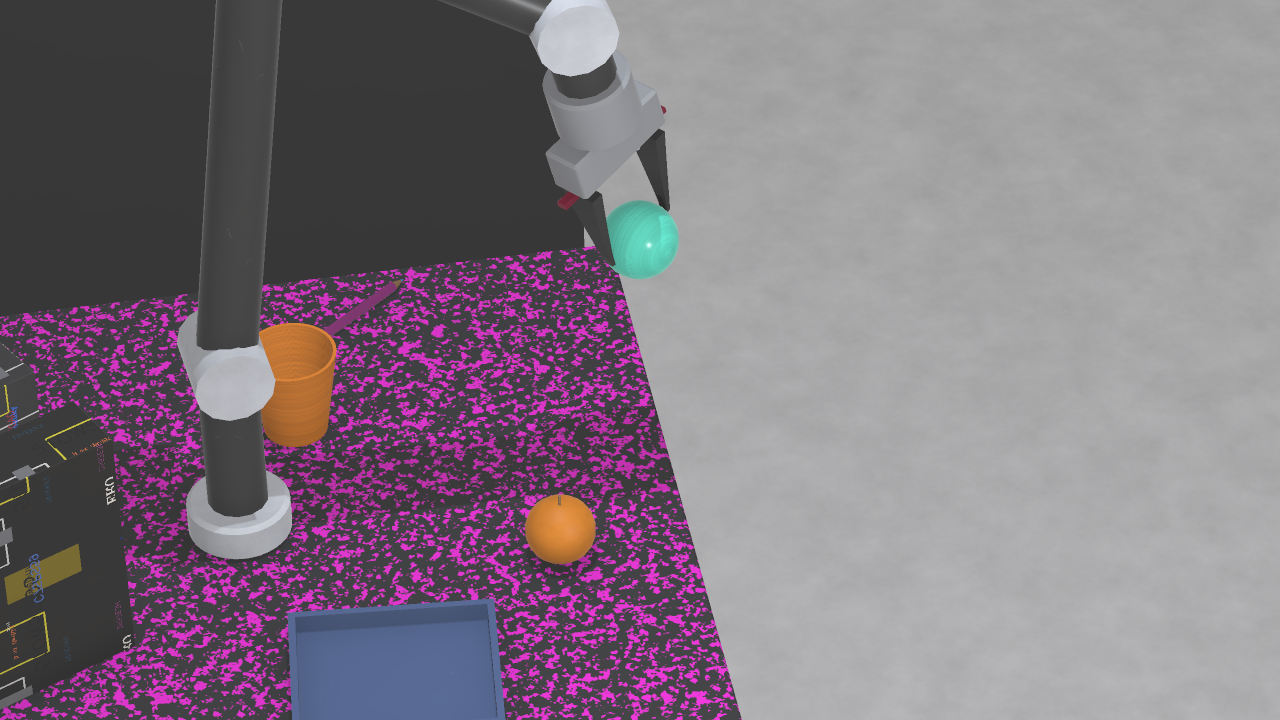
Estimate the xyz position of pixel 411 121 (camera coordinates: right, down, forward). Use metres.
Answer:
(-0.218, -0.227, 4.525)

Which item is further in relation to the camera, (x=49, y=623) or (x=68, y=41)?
(x=68, y=41)

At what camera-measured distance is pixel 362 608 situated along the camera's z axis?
12.972ft

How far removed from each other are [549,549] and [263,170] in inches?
16.75

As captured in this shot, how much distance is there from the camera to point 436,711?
12.735 ft

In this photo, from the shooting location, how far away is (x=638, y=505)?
4080mm

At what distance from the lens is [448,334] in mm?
4262

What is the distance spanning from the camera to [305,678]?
3914mm

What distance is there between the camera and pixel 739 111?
224.84 inches

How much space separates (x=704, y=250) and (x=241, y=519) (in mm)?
1562

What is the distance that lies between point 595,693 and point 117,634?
40.0 cm

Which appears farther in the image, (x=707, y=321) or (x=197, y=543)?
(x=707, y=321)

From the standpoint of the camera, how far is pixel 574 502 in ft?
13.134

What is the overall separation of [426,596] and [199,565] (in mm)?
198

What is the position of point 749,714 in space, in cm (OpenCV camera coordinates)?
(11.3, 36.6, 490.5)

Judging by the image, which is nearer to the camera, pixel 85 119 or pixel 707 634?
pixel 707 634

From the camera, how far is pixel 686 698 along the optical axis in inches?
153.30

